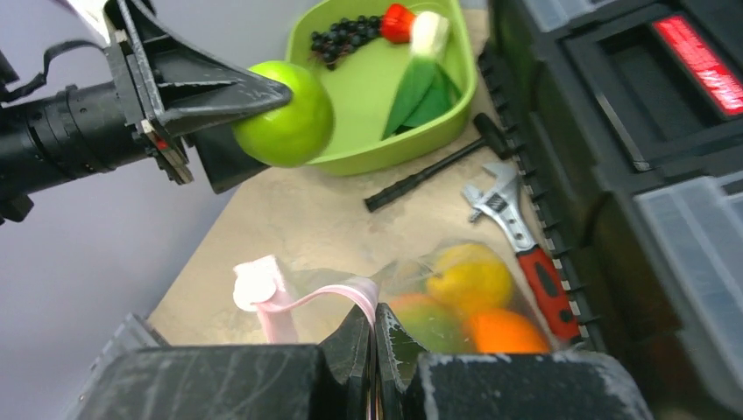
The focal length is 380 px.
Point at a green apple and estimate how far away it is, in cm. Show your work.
Location: (282, 136)
Opposite edges: (271, 165), (300, 67)
Span in pixels = sqrt((300 - 271)**2 + (165 - 67)**2) = 102 px
Actual span ~ 7.3 cm
Depth = focal length * actual span / span in pixels = 380 * 7.3 / 102 = 27.2 cm
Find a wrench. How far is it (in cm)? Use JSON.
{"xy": [493, 203], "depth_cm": 45.4}
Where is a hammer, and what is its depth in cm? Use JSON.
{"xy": [491, 139], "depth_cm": 48.6}
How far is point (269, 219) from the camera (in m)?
0.60
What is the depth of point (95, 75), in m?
0.48
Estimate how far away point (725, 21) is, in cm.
23.8
